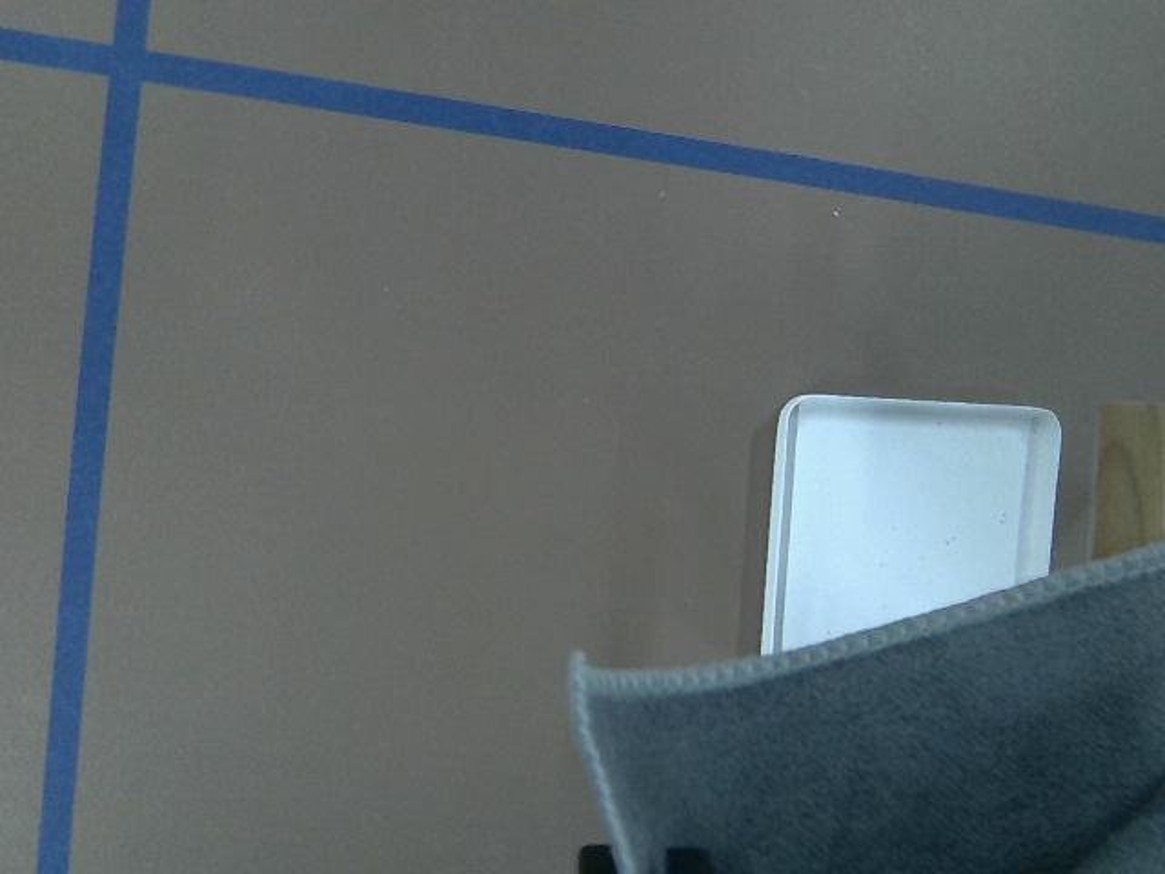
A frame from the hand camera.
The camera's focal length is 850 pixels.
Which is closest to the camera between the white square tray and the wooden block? The wooden block.
